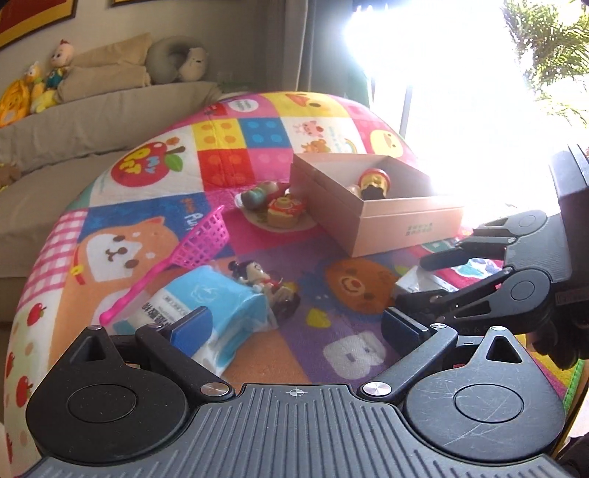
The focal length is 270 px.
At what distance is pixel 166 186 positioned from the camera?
40.8 centimetres

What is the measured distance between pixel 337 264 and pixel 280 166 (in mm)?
292

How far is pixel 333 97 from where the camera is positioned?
2.320 feet

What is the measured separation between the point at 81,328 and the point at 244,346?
5.72 inches

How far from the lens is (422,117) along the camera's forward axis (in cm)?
236.3

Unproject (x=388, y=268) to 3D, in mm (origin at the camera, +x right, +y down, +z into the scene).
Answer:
(102, 28, 290)

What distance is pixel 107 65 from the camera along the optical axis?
2.721 feet

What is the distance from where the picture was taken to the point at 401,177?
45.7 cm

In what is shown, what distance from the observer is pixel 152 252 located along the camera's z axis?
0.28 m

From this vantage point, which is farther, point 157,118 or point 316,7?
point 157,118

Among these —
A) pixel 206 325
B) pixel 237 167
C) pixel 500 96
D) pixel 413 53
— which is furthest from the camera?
pixel 413 53

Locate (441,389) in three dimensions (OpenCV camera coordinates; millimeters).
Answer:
(37, 37, 56)

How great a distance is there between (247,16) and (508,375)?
1585mm

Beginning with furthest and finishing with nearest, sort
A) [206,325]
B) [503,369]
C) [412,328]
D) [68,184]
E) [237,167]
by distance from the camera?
[68,184] → [237,167] → [206,325] → [412,328] → [503,369]

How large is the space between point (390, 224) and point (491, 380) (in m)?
0.26

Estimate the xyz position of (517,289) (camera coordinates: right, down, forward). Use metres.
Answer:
(0.133, 0.028, 0.124)

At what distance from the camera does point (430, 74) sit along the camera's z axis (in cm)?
205.7

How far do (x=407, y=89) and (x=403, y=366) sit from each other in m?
3.03

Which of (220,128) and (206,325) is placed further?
(220,128)

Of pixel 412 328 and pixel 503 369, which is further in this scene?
pixel 412 328

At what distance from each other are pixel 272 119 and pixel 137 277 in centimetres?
46.1

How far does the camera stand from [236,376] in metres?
0.17

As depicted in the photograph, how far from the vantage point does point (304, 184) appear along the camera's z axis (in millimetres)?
379
